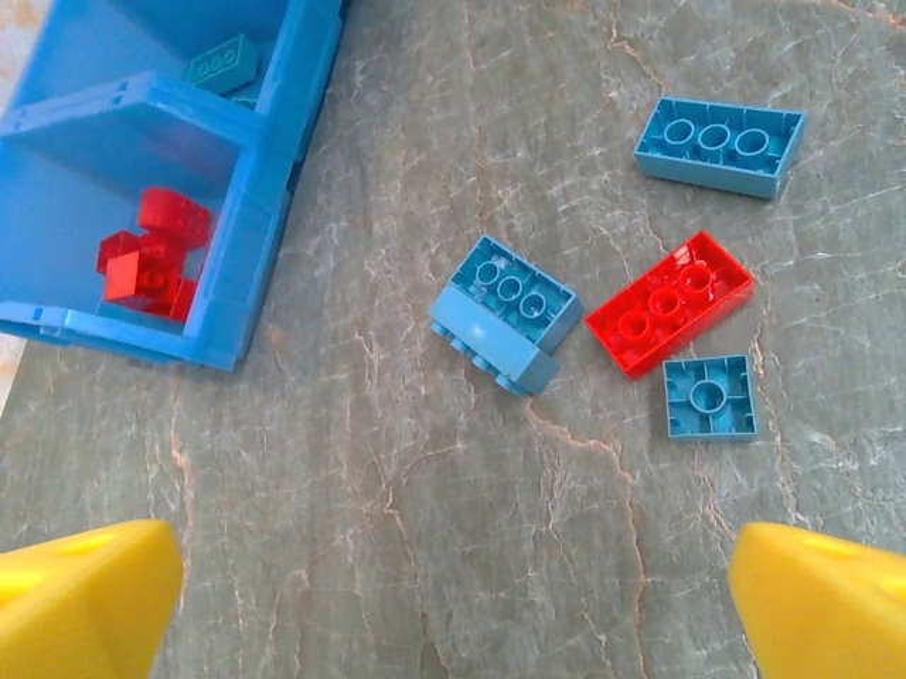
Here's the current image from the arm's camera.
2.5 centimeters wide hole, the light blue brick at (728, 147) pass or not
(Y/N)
N.
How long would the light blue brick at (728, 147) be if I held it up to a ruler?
The real-world length of the light blue brick at (728, 147) comes to approximately 6.5 centimeters.
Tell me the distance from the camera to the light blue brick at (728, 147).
From the lens, the light blue brick at (728, 147) is about 24.7 centimeters away.
